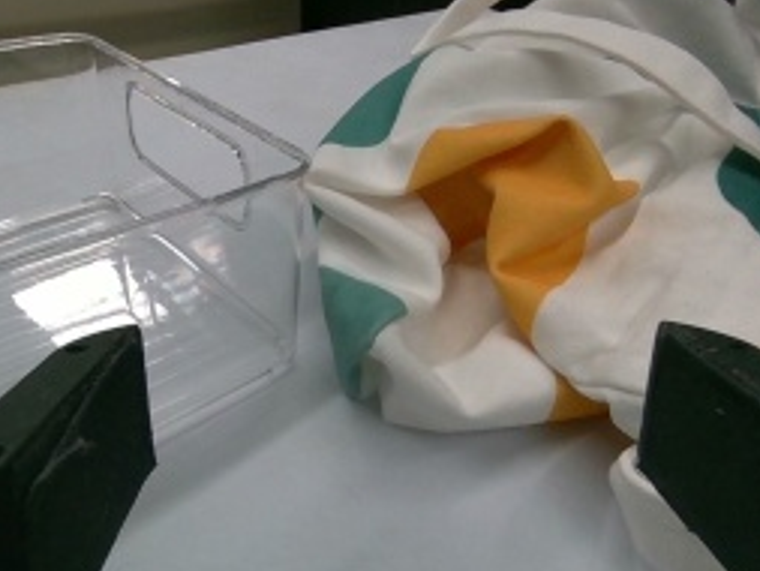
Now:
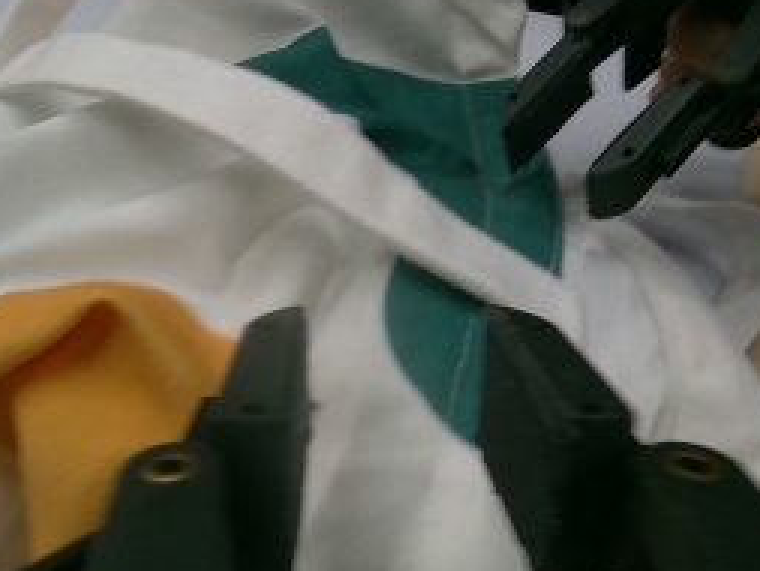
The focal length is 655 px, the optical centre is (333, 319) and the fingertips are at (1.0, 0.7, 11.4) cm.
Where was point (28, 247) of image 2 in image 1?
[493, 108]
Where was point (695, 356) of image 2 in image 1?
out of view
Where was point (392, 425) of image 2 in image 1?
[722, 225]
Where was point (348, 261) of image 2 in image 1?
[678, 167]
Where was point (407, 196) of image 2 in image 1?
[742, 118]
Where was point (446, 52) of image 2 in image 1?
[750, 82]
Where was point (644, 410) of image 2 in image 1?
out of view
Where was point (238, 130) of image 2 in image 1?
[641, 59]
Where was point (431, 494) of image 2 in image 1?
[749, 256]
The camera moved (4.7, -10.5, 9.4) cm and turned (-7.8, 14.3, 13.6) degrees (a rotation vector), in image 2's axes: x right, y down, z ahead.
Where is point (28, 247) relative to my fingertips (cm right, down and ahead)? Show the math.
In image 1: (493, 108)
Lens distortion: small
Without the rotation = (493, 108) rotated by (7.8, -14.3, -13.6) degrees = (266, -4)
Parallax in y = -4 - 247 = -251 px
Pixels from centre = -4 - 319 = -323 px
Depth = (focal length · move down - pixels from centre · move ahead) / parallax = (655 · (-10.5) - (-323) · 9.4) / (-251) = (-6877.5 - (-3036.2)) / (-251) = -3841.3 / (-251) = 15.3 cm
Right of the camera = (x - centre x) · depth / focal length = (28 - 333) · 15.3 / 655 = -7.1 cm
Down from the camera = (y - centre y) · depth / focal length = (247 - 319) · 15.3 / 655 = -1.7 cm
From the fingertips = (right, down, depth) - fingertips = (-7.1, -1.7, 15.3) - (1.0, 0.7, 11.4) = (-8.1, -2.4, 3.9) cm
Would the fingertips close on that exact spot? no
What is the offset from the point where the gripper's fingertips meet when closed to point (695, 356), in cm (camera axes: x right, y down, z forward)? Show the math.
In image 1: out of view, so can't triangulate
Depth by eye ≈ 17.9 cm
Right of the camera = (x - centre x) · depth / focal length = (695 - 333) · 17.9 / 655 = 9.9 cm
Down from the camera = (y - centre y) · depth / focal length = (356 - 319) · 17.9 / 655 = 1.0 cm
From the fingertips = (right, down, depth) - fingertips = (9.9, 1.0, 17.9) - (1.0, 0.7, 11.4) = (8.9, 0.3, 6.5) cm
Would the fingertips close on that exact spot? no
